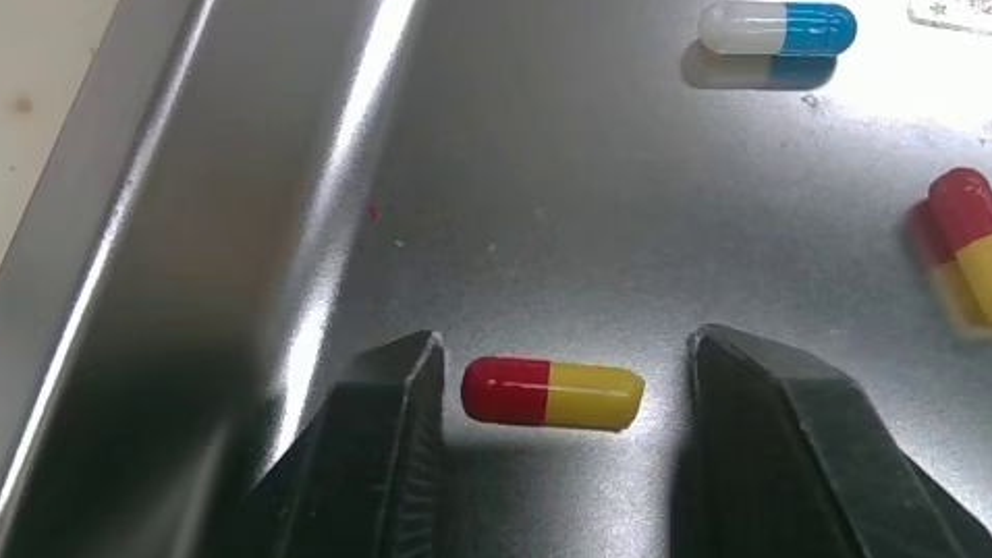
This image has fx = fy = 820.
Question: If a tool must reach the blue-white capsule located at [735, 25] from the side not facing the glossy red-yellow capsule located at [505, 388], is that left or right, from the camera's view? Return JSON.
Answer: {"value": "right"}

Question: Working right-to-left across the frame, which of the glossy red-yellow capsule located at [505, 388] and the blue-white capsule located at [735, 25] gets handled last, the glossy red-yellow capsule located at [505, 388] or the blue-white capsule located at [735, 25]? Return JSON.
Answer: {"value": "the glossy red-yellow capsule"}

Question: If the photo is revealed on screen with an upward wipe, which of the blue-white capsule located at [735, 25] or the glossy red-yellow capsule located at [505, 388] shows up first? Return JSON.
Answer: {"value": "the glossy red-yellow capsule"}

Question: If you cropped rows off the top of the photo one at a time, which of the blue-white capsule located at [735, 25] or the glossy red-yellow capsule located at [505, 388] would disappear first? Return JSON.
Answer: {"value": "the blue-white capsule"}

